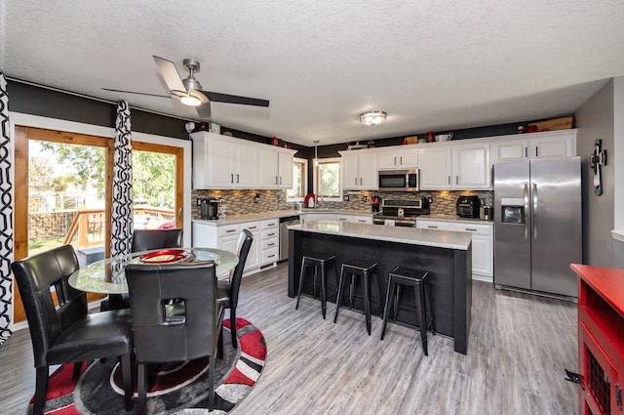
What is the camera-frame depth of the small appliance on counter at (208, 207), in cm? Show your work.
Opposite edges: (209, 198), (209, 219)
True span parallel to the image plane ≈ 34.8 cm
Span in the image = 219 - 198 = 21 px
Focal length ≈ 280 px
Depth = focal length · true span / span in the image = 280 · 34.8 / 21 = 464.0 cm
